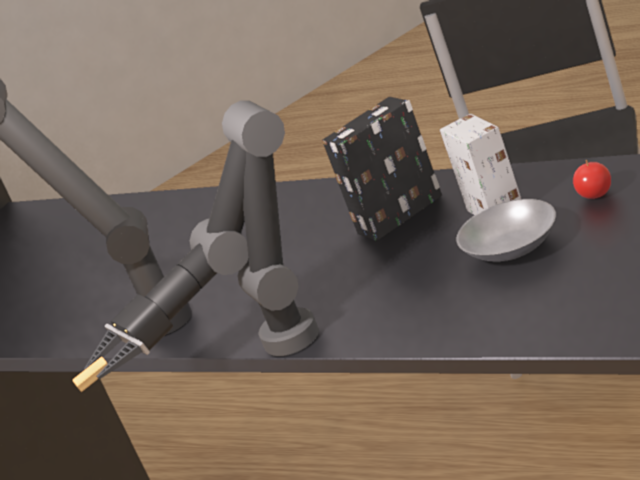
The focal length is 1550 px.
Query: What distance separates the block seen at <89, 374> from the camera?
a. 7.7 feet
b. 1.4 feet
c. 4.3 feet
d. 2.4 feet
Result: a.
Query: The box seen at <382, 167>: more than 4.2 feet from the lens or not?
a. Yes
b. No
Result: a.
Query: Which is more close to camera, pixel <69, 186> or pixel <315, 58>?
a. pixel <315, 58>
b. pixel <69, 186>
Result: b.
